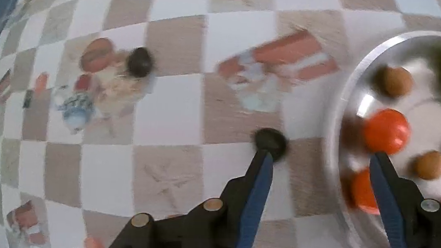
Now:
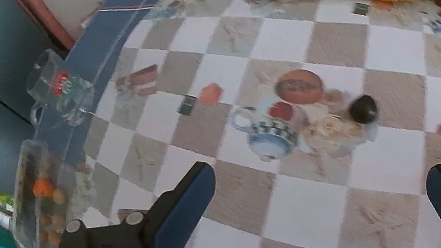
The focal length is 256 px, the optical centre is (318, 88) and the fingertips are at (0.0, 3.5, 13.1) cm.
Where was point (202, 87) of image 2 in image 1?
[35, 79]
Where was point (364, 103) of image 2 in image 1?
[138, 55]
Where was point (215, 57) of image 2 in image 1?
[44, 47]
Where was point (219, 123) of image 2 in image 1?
[46, 108]
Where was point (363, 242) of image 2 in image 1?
[155, 204]
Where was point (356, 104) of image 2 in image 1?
[132, 58]
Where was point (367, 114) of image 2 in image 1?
[141, 66]
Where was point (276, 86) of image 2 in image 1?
[81, 60]
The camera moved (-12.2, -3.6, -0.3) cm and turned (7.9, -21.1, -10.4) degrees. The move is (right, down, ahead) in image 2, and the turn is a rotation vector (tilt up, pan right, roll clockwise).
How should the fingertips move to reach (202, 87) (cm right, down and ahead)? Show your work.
Match in image 1: (35, 79)
Lens distortion: too large to triangulate
Depth by eye ≈ 28.4 cm
Right of the camera ≈ -13.9 cm
Down from the camera ≈ -0.1 cm
From the fingertips = (right, down, depth) - fingertips = (-13.9, -0.1, 28.4) - (0.0, 3.5, 13.1) = (-13.9, -3.6, 15.3) cm
Is that point where the fingertips would close? no
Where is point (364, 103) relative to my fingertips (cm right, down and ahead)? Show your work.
Match in image 1: (138, 55)
Lens distortion: too large to triangulate
Depth by eye ≈ 23.4 cm
Right of the camera = (x - centre x) · depth / focal length = (364 - 318) · 23.4 / 256 = 4.2 cm
Down from the camera = (y - centre y) · depth / focal length = (103 - 88) · 23.4 / 256 = 1.4 cm
From the fingertips = (right, down, depth) - fingertips = (4.2, 1.4, 23.4) - (0.0, 3.5, 13.1) = (4.2, -2.1, 10.3) cm
Is that point where the fingertips would close? no
